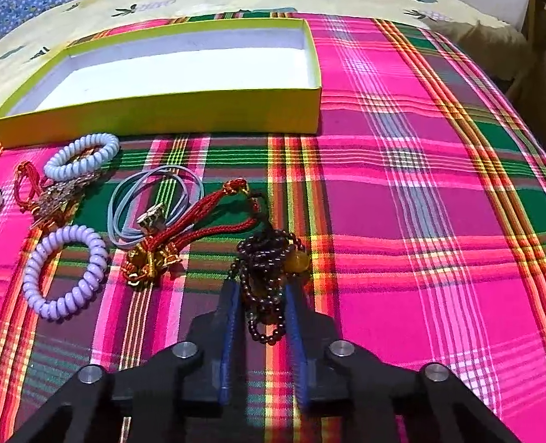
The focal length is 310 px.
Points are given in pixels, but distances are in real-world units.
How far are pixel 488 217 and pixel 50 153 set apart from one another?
306 millimetres

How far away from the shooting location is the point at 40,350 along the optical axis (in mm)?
107

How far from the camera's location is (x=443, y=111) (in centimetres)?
21.7

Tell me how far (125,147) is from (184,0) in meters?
0.82

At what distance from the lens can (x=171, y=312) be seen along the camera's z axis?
0.12 metres

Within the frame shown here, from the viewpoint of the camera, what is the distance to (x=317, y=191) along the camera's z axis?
0.16 meters

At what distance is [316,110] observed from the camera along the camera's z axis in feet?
0.58

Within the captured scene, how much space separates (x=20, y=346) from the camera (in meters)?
0.10

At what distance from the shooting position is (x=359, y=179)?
0.17 m

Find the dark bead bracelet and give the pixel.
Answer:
(269, 272)

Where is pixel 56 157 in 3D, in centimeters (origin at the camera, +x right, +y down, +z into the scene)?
(-14.5, -4.2, 16.8)

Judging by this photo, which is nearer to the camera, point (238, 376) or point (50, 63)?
point (238, 376)

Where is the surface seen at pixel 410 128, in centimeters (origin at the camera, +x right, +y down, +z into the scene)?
(9.9, -6.6, 19.9)

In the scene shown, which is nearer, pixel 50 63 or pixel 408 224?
pixel 408 224

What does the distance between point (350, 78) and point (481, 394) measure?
0.808ft

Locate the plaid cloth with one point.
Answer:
(438, 227)

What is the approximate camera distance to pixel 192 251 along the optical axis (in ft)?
0.47

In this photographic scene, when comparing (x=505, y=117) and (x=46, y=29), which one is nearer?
(x=505, y=117)

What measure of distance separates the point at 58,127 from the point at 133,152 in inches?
2.85
